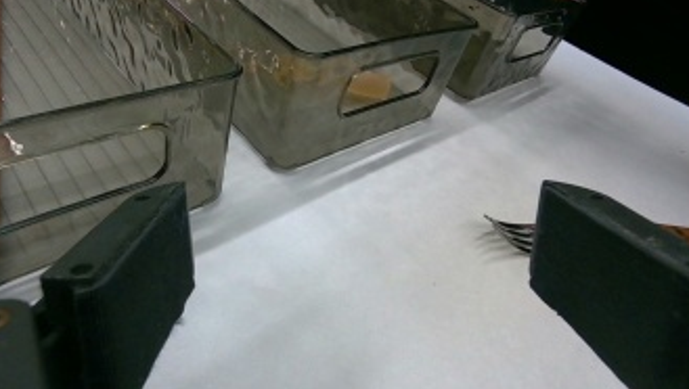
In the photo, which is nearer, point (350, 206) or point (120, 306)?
point (120, 306)

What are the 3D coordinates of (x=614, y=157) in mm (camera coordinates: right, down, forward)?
(222, -30, 380)

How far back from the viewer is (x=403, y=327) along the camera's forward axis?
0.688ft

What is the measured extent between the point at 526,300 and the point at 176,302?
200mm

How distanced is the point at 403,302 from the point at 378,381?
4.2cm

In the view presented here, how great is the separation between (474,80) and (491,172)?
0.089 metres

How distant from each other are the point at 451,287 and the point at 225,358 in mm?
116

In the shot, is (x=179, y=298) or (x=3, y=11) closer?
(x=179, y=298)

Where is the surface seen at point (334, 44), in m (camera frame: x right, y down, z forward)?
(-0.009, -0.130, 0.388)

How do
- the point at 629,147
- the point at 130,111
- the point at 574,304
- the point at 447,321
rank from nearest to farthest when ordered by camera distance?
the point at 574,304, the point at 130,111, the point at 447,321, the point at 629,147

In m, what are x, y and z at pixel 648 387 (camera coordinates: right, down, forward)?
(0.048, 0.031, 0.075)

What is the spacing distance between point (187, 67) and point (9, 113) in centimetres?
10.6

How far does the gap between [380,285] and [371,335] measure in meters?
0.028

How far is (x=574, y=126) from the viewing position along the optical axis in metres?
0.402

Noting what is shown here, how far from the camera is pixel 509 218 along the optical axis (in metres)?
0.285

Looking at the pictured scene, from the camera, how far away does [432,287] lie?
9.07 inches

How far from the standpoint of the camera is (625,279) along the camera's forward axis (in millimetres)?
78

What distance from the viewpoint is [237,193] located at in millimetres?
239

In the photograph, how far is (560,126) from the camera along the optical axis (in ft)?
1.295

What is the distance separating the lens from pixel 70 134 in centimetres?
14.5

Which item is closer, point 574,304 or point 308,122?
point 574,304

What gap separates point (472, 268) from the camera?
247mm

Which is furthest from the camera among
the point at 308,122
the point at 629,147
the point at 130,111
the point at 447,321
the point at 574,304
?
the point at 629,147
